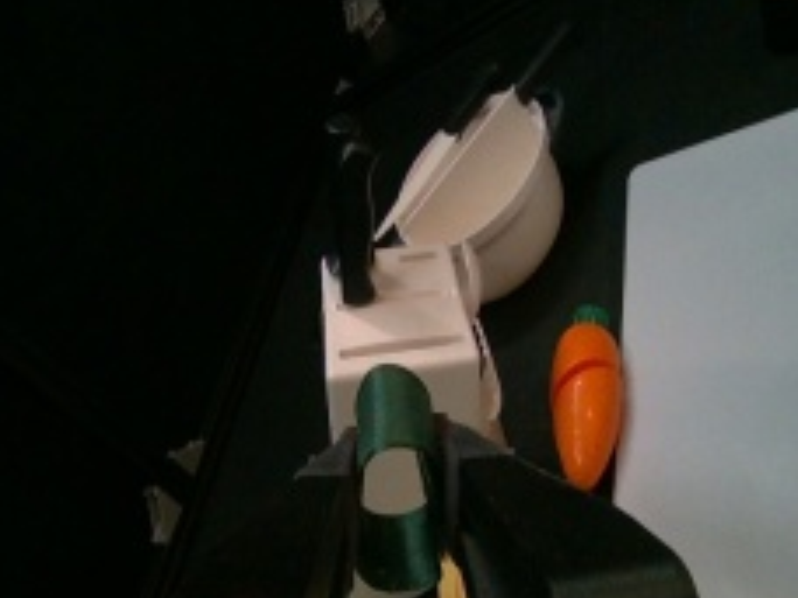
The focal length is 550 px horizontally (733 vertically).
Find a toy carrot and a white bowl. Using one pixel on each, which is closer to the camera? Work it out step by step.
Toy carrot: at (586, 400), depth ≈ 28.0 cm
White bowl: at (488, 190), depth ≈ 38.7 cm
Compare the depths: 28.0 < 38.7
Closer to the camera: toy carrot
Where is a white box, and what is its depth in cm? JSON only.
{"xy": [411, 330], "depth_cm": 23.9}
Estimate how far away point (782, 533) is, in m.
0.23
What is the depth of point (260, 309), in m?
0.60
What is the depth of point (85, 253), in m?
0.46
